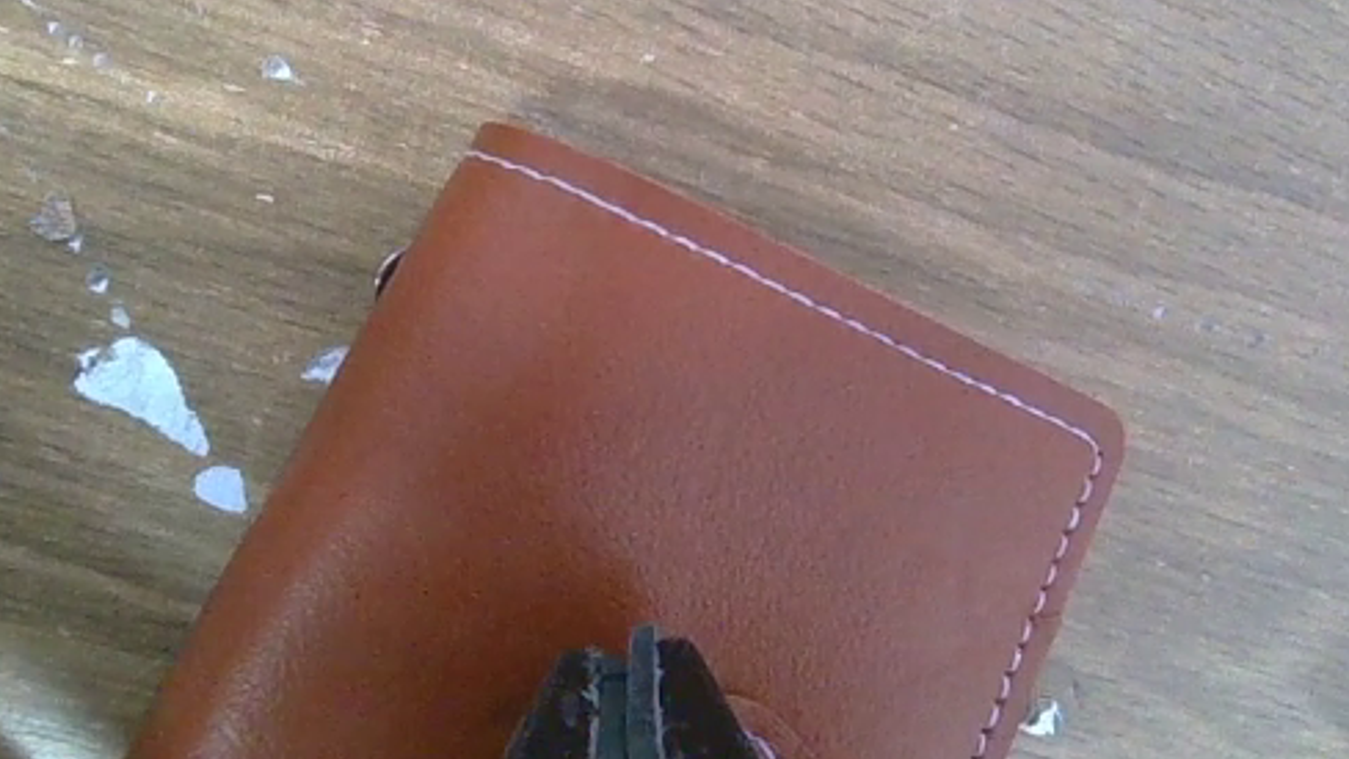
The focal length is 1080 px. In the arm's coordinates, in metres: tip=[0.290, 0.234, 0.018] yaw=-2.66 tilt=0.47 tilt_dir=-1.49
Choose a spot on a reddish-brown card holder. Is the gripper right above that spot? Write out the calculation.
Reddish-brown card holder: at (611, 415)
Where the gripper would land: (596, 654)
Gap right in the picture ≈ -0.001 m
Gap up in the picture ≈ 0.026 m
Picture right, in the arm's axes = (cos(yaw), sin(yaw)) = (cos(-2.66), sin(-2.66)) = (-0.886, -0.463)
Picture up, in the arm's axes = (-sin(yaw), cos(yaw)) = (0.463, -0.886)
Move = gap right × picture right + gap up × picture up = -0.001 × (-0.886, -0.463) + 0.026 × (0.463, -0.886) = (0.013, -0.023) m
New position = tip + move = (0.290, 0.234) + (0.013, -0.023) = (0.303, 0.211) m
Distance to move = √(0.013² + (-0.023)²) = 0.026 m
Lined up (within 0.02 m)? 0.026 ≥ 0.02, so no
